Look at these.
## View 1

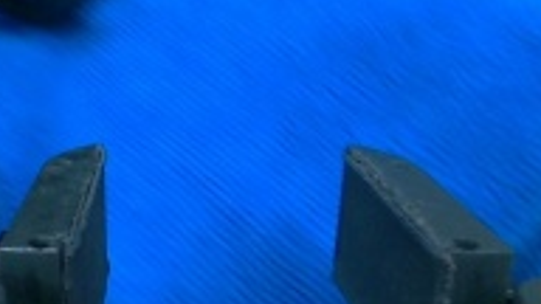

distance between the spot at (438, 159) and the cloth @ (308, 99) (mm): 33
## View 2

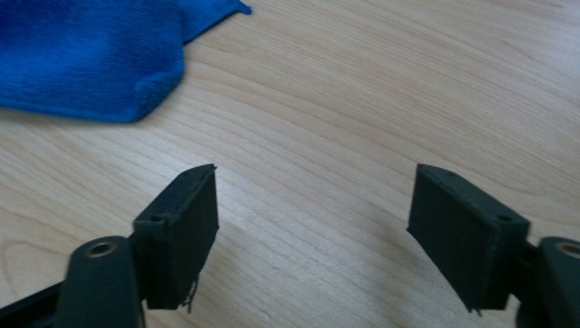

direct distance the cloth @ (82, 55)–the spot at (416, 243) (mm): 170
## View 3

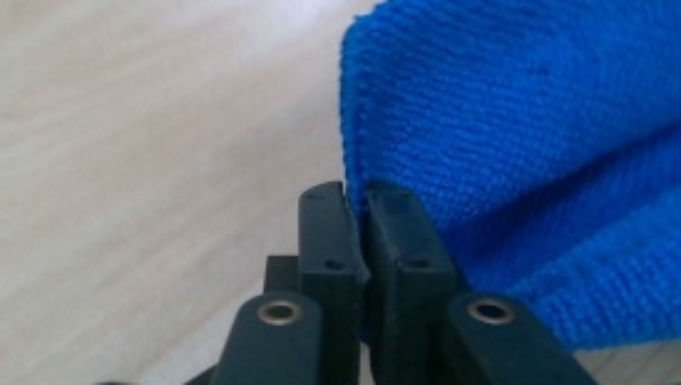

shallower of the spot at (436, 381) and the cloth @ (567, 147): spot at (436, 381)
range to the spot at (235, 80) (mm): 170
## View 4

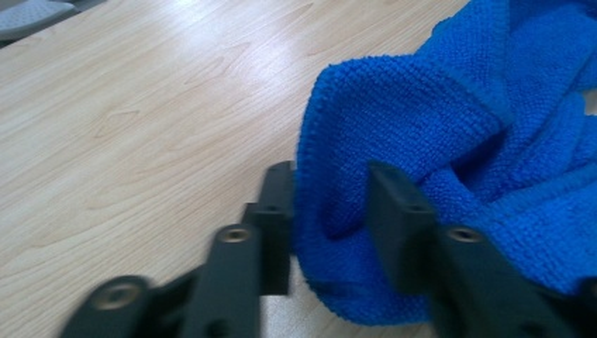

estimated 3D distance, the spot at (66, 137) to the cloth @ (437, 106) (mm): 226
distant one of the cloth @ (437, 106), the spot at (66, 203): spot at (66, 203)
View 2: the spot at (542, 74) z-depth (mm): 161
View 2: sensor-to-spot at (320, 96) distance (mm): 151
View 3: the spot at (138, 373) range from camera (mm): 124
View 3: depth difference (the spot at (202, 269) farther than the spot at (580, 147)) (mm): 25
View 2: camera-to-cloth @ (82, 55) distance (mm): 140
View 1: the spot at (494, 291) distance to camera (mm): 73
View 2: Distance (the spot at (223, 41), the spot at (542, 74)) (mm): 178
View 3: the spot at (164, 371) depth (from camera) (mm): 124
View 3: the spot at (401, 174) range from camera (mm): 109
